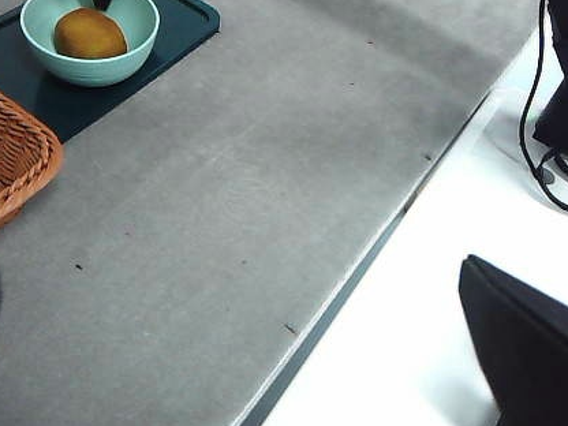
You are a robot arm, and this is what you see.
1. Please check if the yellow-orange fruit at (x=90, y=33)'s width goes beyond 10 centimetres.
No.
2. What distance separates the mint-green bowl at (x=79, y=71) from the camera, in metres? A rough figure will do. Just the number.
0.54
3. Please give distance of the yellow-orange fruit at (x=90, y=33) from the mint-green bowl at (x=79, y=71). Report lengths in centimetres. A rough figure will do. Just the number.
4
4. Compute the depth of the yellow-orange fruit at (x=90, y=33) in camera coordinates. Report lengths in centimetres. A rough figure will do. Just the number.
56
